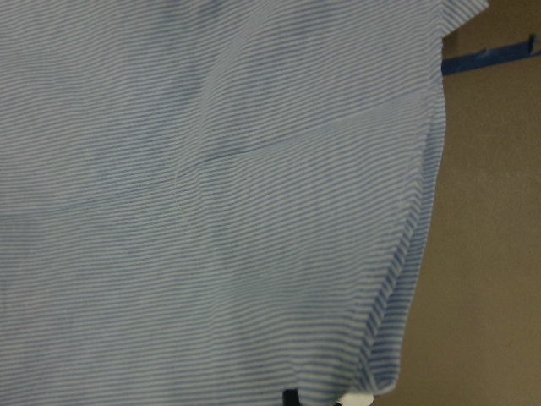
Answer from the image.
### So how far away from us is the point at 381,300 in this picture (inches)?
6.7 inches

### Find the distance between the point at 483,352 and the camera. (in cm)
35.2 centimeters

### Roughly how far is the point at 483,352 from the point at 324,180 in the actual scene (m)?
0.269 meters

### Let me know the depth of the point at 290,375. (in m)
0.177 meters

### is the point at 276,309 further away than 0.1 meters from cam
yep

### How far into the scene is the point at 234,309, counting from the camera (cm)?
20.5 centimeters

